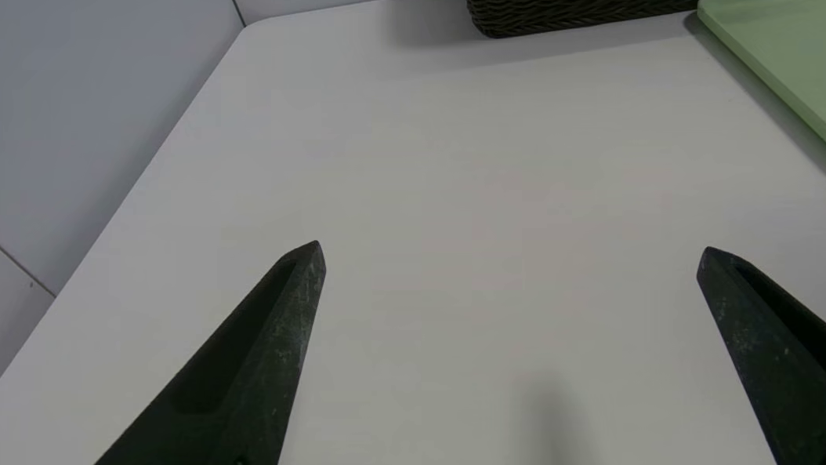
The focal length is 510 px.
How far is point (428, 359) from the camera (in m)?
0.211
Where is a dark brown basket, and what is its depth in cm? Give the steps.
Pixel: (512, 11)
Edges: (470, 13), (672, 13)
Size in pixels = 672 - 470 = 202 px
True size ≈ 17.0 cm
Depth = focal length × true size / size in pixels = 510 × 17.0 / 202 = 42.9 cm
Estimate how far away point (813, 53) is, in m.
0.338
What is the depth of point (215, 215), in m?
0.306
